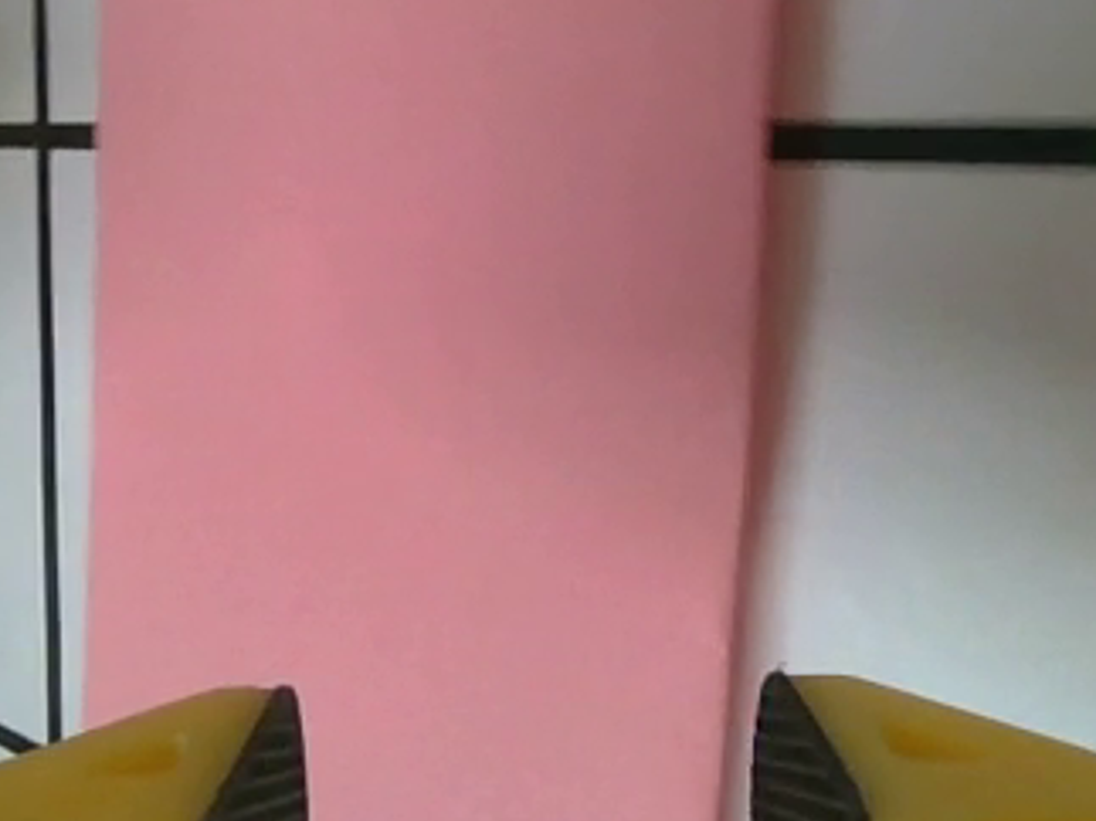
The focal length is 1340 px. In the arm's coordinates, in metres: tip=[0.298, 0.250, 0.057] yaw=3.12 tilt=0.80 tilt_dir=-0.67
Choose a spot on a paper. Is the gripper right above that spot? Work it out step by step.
Paper: at (436, 106)
Where the gripper would land: (828, 604)
Offset right in the picture: about -0.046 m
Offset up in the picture: about 0.051 m
Picture right, in the arm's axes = (cos(yaw), sin(yaw)) = (cos(3.12), sin(3.12)) = (-1.000, 0.022)
Picture up, in the arm's axes = (-sin(yaw), cos(yaw)) = (-0.022, -1.000)
Move = offset right * picture right + offset up * picture up = -0.046 * (-1.000, 0.022) + 0.051 * (-0.022, -1.000) = (0.045, -0.052) m
New position = tip + move = (0.298, 0.250) + (0.045, -0.052) = (0.343, 0.198) m
Length of the move = sqrt(0.045^2 + (-0.052)^2) = 0.069 m
Lined up (within 0.02 m)? 0.069 >= 0.02, so no
